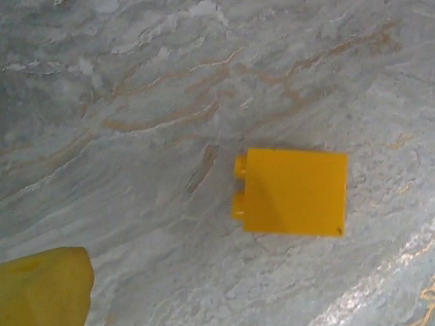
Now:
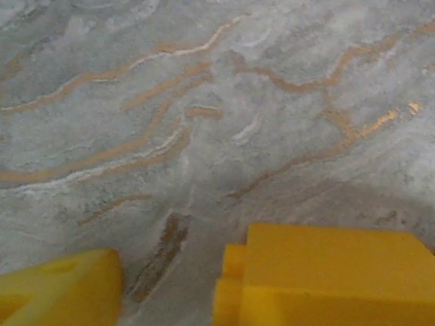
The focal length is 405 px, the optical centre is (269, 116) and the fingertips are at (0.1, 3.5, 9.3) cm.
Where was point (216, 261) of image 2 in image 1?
[231, 168]
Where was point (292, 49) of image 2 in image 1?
[269, 62]
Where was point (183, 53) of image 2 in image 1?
[215, 64]
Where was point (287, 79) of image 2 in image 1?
[267, 76]
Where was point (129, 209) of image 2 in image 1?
[187, 142]
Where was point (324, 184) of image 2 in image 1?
[287, 128]
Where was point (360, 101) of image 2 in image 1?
[303, 86]
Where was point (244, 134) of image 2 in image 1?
[245, 103]
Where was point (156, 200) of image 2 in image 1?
[201, 137]
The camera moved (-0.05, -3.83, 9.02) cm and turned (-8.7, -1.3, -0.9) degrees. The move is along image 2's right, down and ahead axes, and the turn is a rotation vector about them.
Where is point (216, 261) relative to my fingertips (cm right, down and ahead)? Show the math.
In image 1: (231, 168)
Lens distortion: small
Without the rotation = (231, 168) rotated by (8.7, 1.3, 0.9) degrees = (240, 106)
Parallax in y = 106 − 261 = -155 px
Pixels from centre = 106 − 116 = -10 px
Depth = (focal length × move down − pixels from centre × move ahead) ÷ parallax = (405 × (-3.83) − (-10) × 9.02) ÷ (-155) = (-1551.15 − (-90.2)) ÷ (-155) = -1460.95 ÷ (-155) = 9.4 cm
Right of the camera = (x − centre x) × depth ÷ focal length = (216 − 269) × 9.4 ÷ 405 = -1.2 cm
Down from the camera = (y − centre y) × depth ÷ focal length = (261 − 116) × 9.4 ÷ 405 = 3.4 cm
Offset = (right, down, depth) − fingertips = (-1.2, 3.4, 9.4) − (0.1, 3.5, 9.3) = (-1.3, -0.1, 0.1) cm
Between the fingers? yes
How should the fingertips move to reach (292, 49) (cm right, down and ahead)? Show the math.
In image 1: (269, 62)
Lens distortion: small
Without the rotation = (269, 62) rotated by (8.7, 1.3, 0.9) degrees = (280, -2)
Parallax in y = -2 − 49 = -51 px
Pixels from centre = -2 − 116 = -118 px
Depth = (focal length × move down − pixels from centre × move ahead) ÷ parallax = (405 × (-3.83) − (-118) × 9.02) ÷ (-51) = (-1551.15 − (-1064.36)) ÷ (-51) = -486.79 ÷ (-51) = 9.5 cm
Right of the camera = (x − centre x) × depth ÷ focal length = (292 − 269) × 9.5 ÷ 405 = 0.5 cm
Down from the camera = (y − centre y) × depth ÷ focal length = (49 − 116) × 9.5 ÷ 405 = -1.6 cm
Offset = (right, down, depth) − fingertips = (0.5, -1.6, 9.5) − (0.1, 3.5, 9.3) = (0.4, -5.1, 0.2) cm
Between the fingers? no
